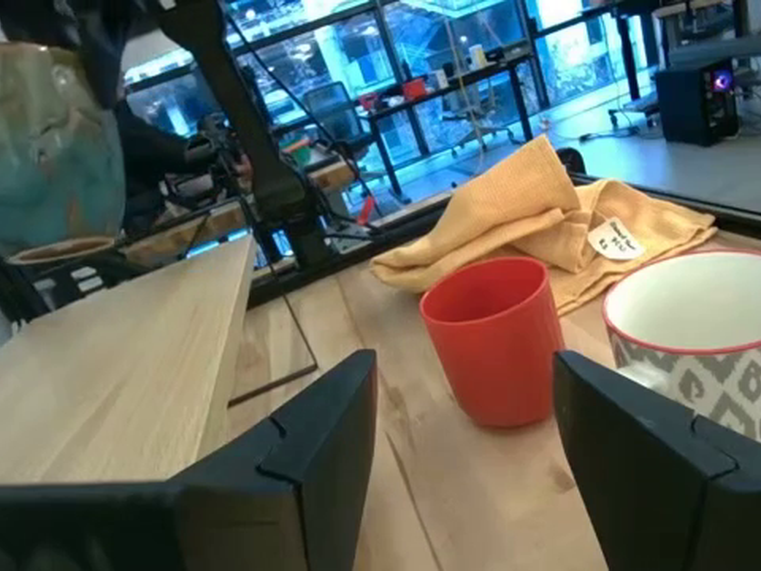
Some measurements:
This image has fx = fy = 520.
**How deep is the mug located at (19, 143) relative to the fingertips, in the gripper's pointing direction in m? Answer in JSON.**
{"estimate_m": 0.209}

**Do we move right or left to line up with the mug located at (19, 143)? Answer in JSON.**
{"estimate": "left"}

**Please report the up or down distance, in the wrist camera image, between the gripper's pointing line and the mug located at (19, 143). In m, please. Answer in JSON. Positive means up.**
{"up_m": 0.030}

